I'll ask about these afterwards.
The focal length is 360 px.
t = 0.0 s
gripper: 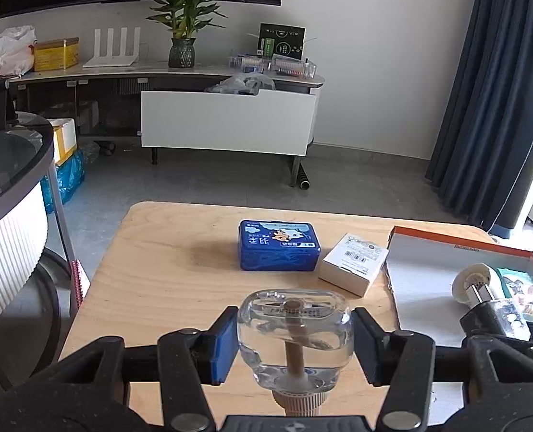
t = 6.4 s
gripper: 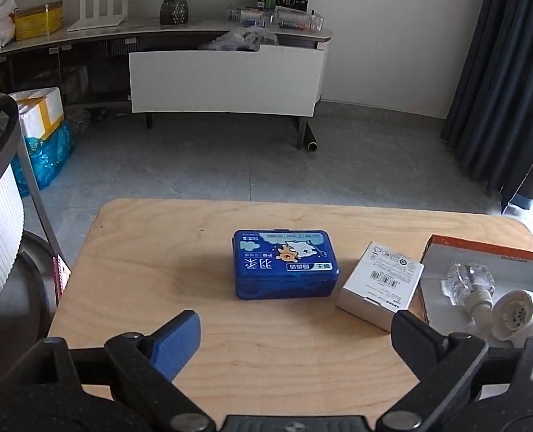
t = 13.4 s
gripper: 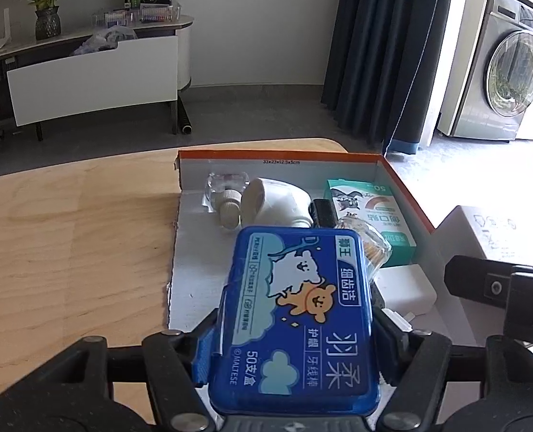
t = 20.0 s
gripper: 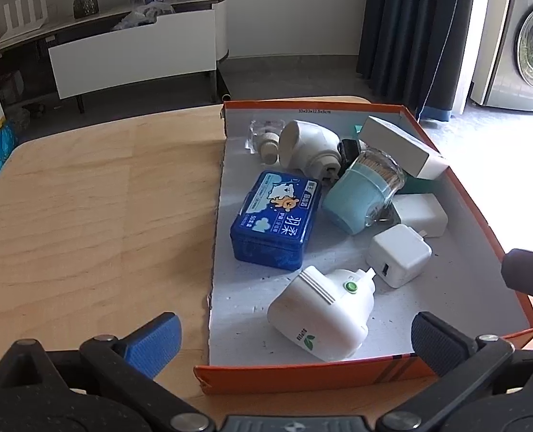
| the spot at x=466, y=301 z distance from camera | 24.2 cm. |
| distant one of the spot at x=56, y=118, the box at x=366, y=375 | The spot at x=56, y=118. |
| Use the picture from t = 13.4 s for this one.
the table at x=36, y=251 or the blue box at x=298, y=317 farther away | The table. |
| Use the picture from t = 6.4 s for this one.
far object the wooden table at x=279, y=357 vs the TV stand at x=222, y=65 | The TV stand. |
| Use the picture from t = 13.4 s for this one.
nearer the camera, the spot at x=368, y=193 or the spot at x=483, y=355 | The spot at x=483, y=355. |
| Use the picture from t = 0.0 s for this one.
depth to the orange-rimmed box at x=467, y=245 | 40.6 cm. |
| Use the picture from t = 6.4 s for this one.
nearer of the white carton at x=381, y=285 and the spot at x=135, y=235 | The white carton at x=381, y=285. |
